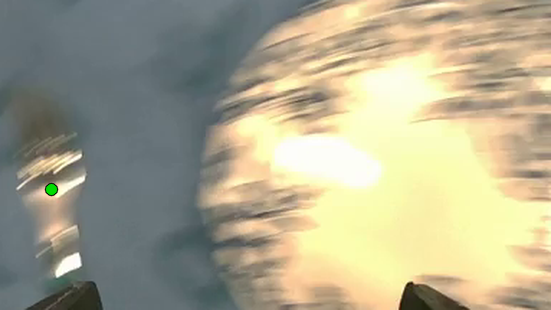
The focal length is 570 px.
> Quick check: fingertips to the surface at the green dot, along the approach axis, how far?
~13.1 cm
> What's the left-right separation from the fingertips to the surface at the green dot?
10.8 cm to the left
